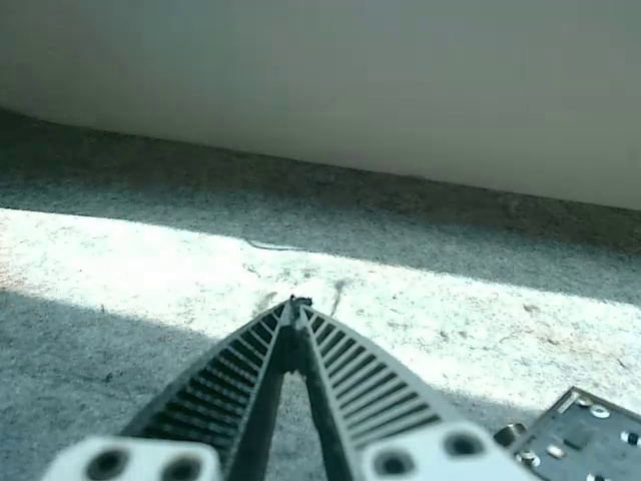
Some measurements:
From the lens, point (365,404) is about 8.8 cm away.
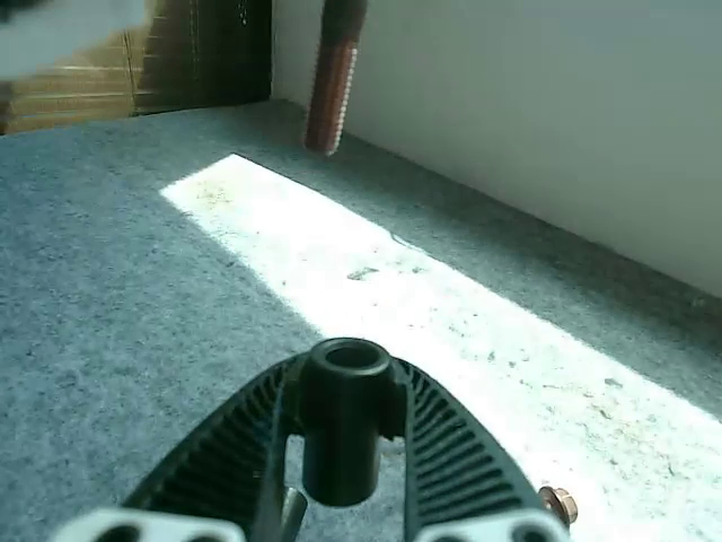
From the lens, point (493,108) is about 51.3 cm away.
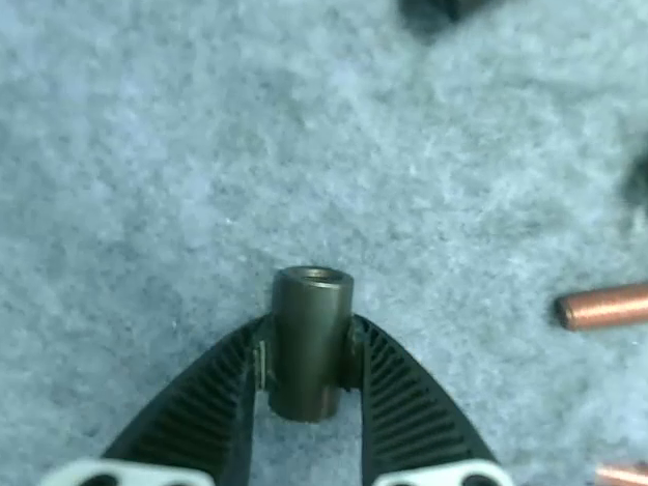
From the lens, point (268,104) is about 10.6 cm away.
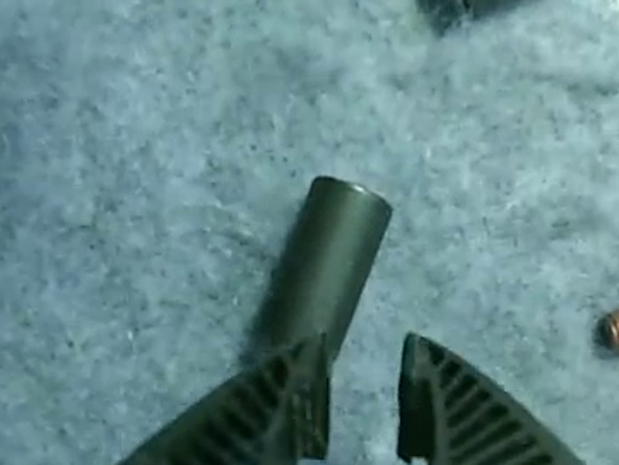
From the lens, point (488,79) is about 16.7 cm away.
